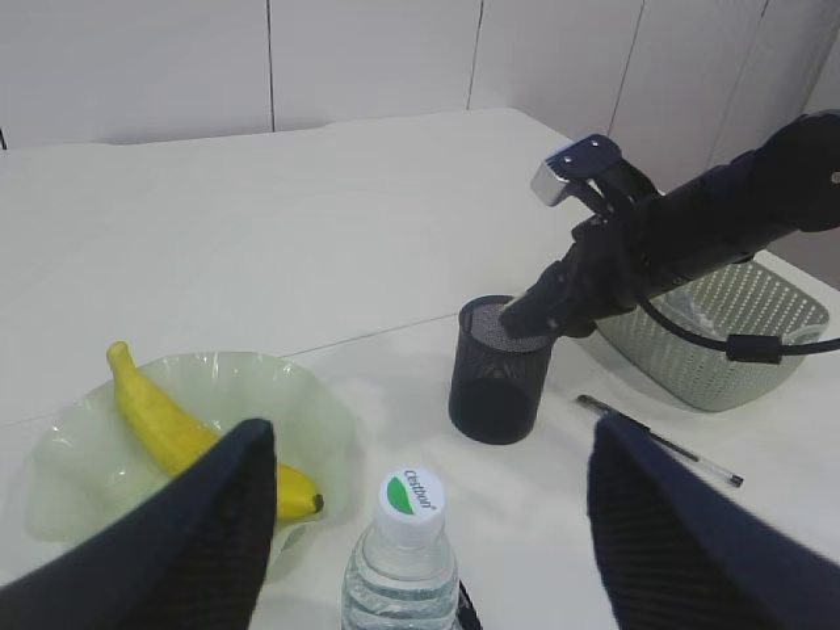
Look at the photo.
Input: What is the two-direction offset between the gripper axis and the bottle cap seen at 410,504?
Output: 0.8 centimeters to the left and 11.8 centimeters down
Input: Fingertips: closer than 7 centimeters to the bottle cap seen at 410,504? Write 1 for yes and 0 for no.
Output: 0
